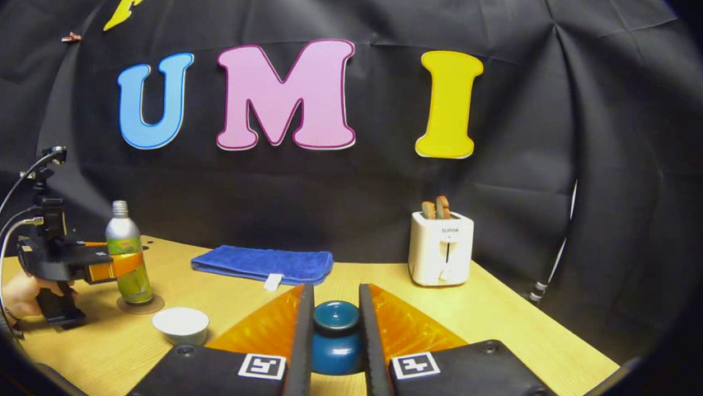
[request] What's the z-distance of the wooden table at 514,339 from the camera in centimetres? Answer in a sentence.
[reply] The depth of the wooden table at 514,339 is 29.5 cm.
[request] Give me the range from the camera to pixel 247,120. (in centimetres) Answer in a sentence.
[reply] The estimated depth of pixel 247,120 from the camera is 66.4 cm.
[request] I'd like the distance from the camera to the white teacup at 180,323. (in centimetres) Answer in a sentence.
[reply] From the viewpoint of this photo, the white teacup at 180,323 is 26.7 cm away.
